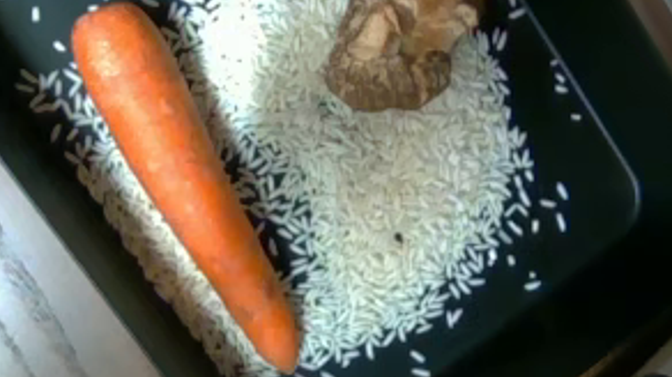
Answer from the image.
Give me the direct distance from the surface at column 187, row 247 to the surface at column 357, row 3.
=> 9.7 cm.
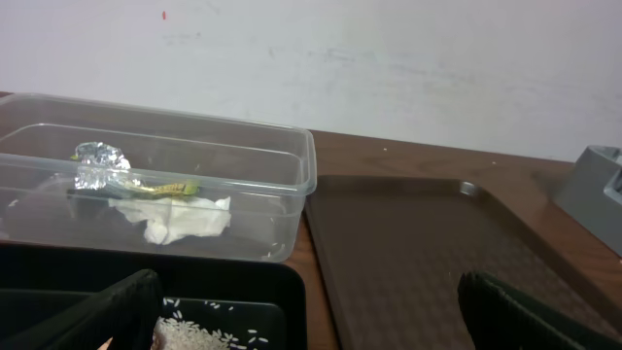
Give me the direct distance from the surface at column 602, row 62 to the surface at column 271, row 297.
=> 72.6 cm.
